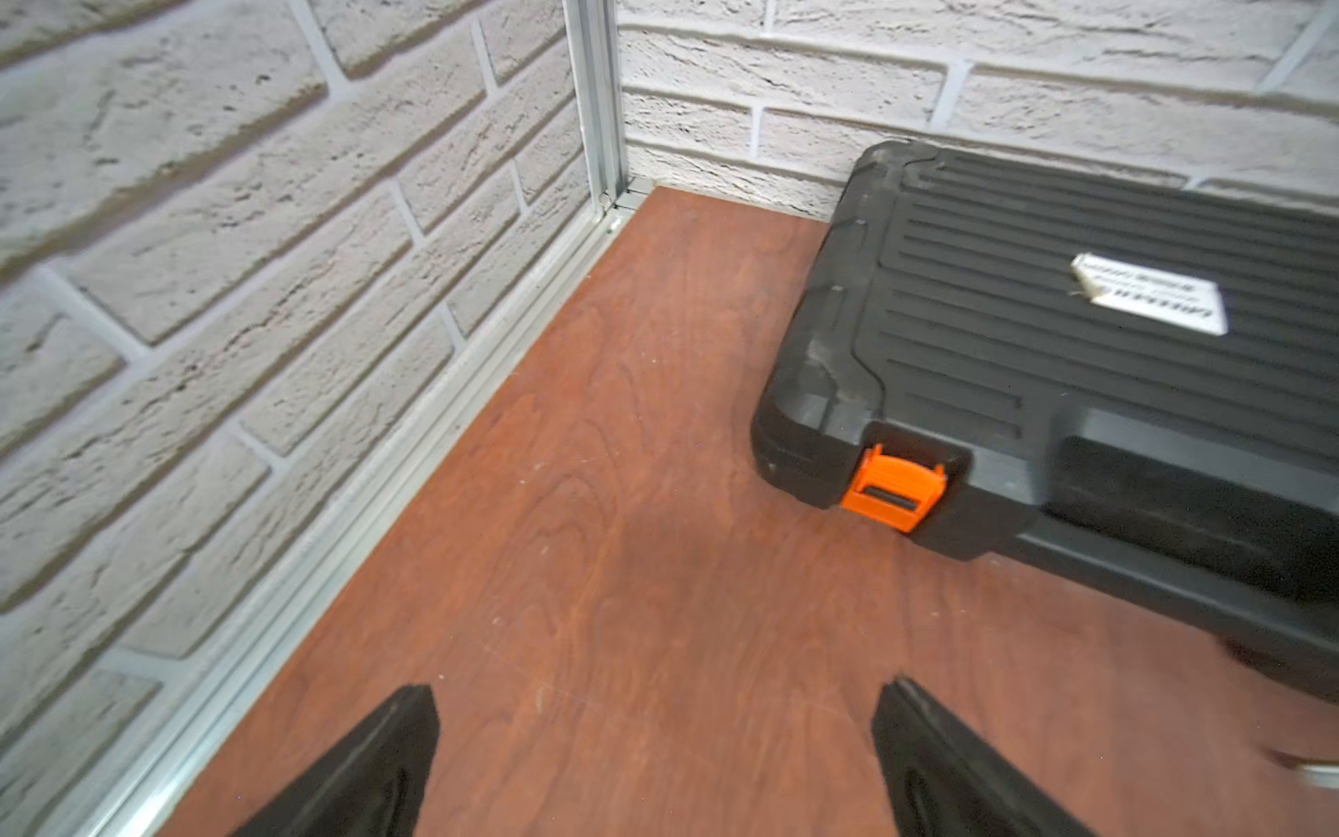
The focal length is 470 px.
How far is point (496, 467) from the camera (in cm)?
29.7
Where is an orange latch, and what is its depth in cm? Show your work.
Location: (895, 492)
Opposite edges: (857, 471), (935, 503)
Size in the image = sqrt((935 - 857)^2 + (503 - 471)^2) = 84 px
True size ≈ 3.7 cm
Distance = focal length * true size / size in the image = 470 * 3.7 / 84 = 20.7 cm
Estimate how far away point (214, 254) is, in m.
0.220
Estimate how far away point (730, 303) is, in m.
0.365
